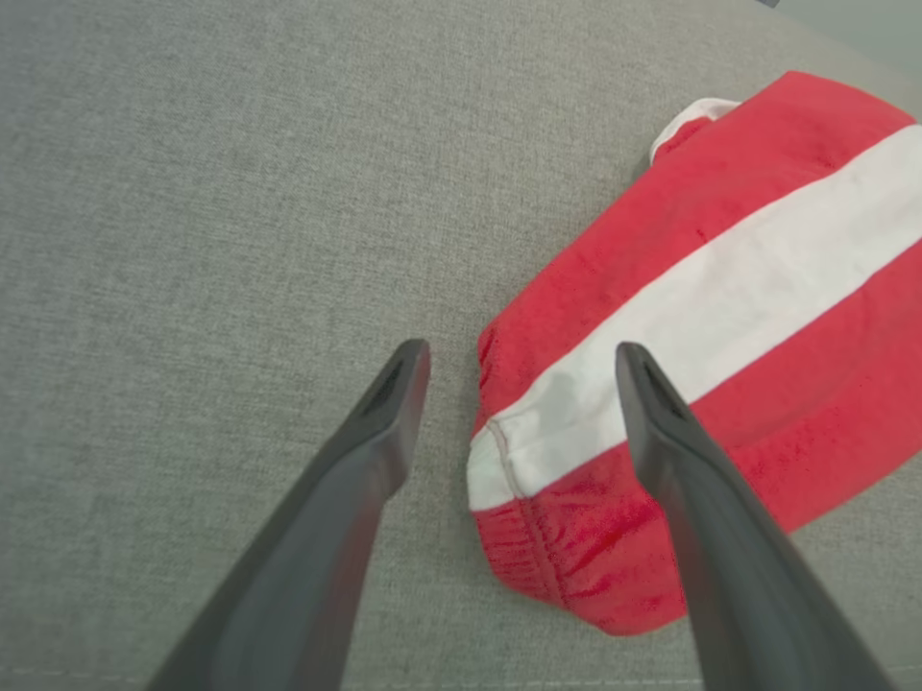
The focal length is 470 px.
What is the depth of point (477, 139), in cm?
18.5
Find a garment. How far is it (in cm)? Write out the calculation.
Location: (830, 267)
Opposite edges: (620, 197), (864, 488)
Span in pixels = √((864 - 620)² + (488 - 197)²) = 380 px
Real span ≈ 12.5 cm
Distance = focal length × real span / span in pixels = 470 × 12.5 / 380 = 15.5 cm
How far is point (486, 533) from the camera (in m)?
0.124
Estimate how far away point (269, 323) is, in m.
0.135
